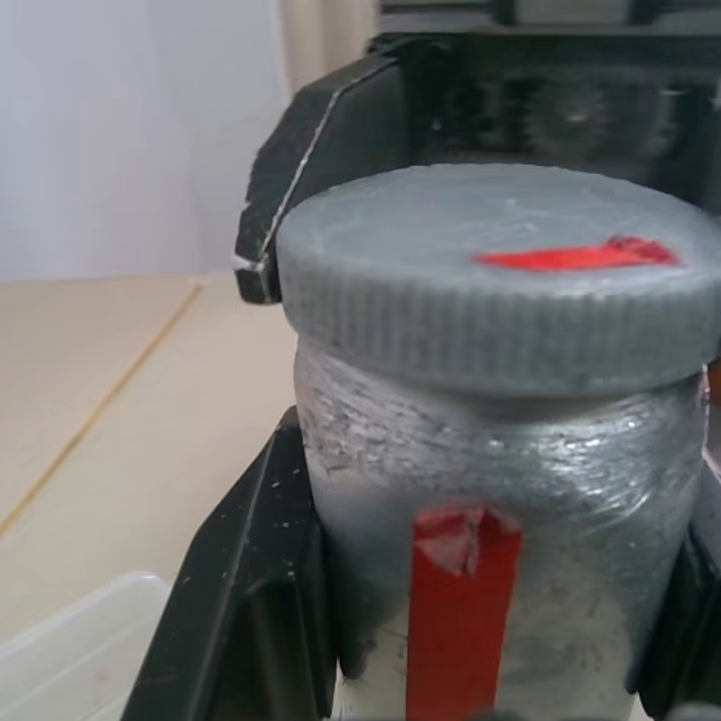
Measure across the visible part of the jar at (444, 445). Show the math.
Real span ≈ 4.0 cm
Opposite edges: (306, 448), (701, 442)
Span in the image = √((701 − 306)² + (448 − 442)²) = 395 px
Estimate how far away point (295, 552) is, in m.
0.061
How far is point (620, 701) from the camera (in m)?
0.069
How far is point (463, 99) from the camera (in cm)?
10.5
